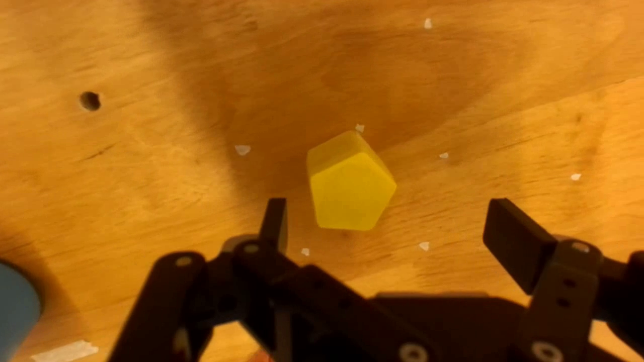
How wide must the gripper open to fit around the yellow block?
Roughly 3.8 centimeters

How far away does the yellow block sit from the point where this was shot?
Roughly 17.2 centimeters

